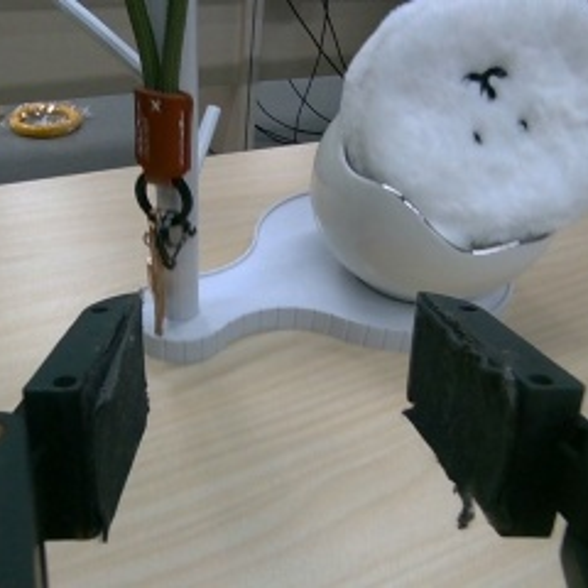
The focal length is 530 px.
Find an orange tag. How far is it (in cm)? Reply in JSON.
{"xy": [162, 109], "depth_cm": 19.9}
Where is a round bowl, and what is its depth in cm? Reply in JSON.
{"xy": [383, 238], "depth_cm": 25.8}
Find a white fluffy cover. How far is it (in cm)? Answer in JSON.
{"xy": [518, 162], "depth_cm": 25.6}
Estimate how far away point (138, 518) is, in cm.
20.6
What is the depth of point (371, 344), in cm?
29.1
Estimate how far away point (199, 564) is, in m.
0.194
